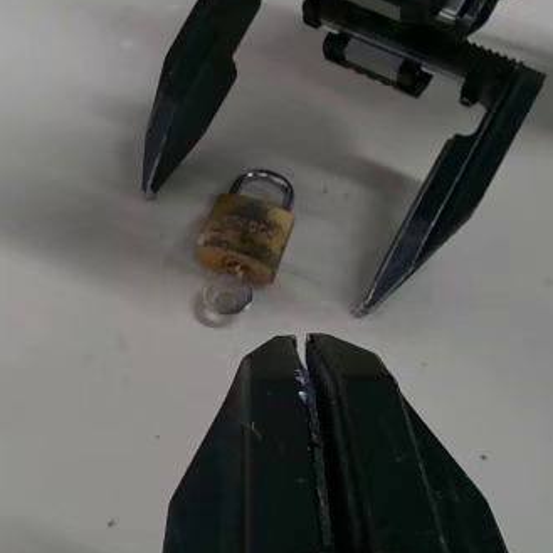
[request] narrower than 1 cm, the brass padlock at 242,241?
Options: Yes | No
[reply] No
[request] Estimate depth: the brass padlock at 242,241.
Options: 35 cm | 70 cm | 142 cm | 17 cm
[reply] 17 cm
